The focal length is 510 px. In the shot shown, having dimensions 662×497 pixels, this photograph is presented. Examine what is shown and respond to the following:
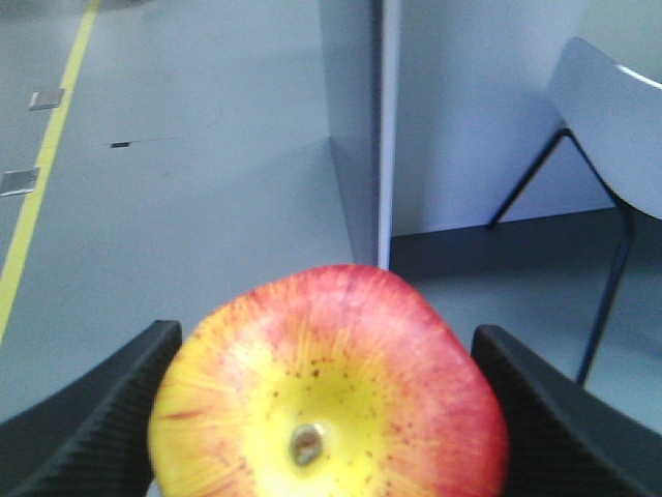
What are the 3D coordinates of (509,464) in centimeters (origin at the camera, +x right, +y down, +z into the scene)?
(3.4, 4.4, 9.7)

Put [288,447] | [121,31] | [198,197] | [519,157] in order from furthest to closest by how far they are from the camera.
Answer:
[121,31]
[198,197]
[519,157]
[288,447]

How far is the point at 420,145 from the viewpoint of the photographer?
1.201 m

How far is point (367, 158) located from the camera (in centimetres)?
87.8

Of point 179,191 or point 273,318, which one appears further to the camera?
point 179,191

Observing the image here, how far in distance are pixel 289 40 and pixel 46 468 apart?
225.8cm

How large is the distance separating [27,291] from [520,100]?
138.8 cm

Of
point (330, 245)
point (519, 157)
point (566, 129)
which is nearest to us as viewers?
point (566, 129)

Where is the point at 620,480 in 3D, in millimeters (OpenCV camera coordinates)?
(39, 33, 68)

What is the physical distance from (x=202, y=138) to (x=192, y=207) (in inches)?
12.97

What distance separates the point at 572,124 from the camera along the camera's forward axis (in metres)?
1.009

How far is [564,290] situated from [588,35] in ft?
2.117

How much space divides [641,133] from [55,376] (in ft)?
4.463

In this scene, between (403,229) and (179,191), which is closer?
(403,229)

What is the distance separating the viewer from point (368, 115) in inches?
31.49

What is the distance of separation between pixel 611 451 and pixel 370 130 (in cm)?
75.3

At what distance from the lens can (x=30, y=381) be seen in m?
1.283

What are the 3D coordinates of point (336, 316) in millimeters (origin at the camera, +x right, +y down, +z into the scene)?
(2, 18, 106)

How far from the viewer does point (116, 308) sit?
1.399 meters

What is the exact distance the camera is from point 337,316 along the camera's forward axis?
0.349ft

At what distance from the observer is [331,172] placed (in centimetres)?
167.0

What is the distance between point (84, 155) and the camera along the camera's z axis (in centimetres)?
179.0

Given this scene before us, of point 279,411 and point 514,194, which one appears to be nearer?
point 279,411
